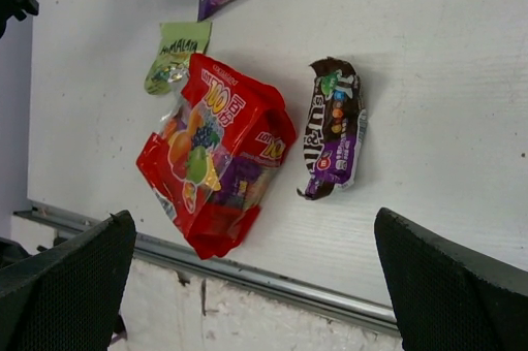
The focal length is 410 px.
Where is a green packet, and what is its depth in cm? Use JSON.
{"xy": [183, 37], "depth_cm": 47.8}
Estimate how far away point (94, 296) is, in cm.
11.0
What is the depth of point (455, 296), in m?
0.09
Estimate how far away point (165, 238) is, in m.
0.50
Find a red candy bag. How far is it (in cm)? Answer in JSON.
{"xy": [213, 160], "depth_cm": 35.8}
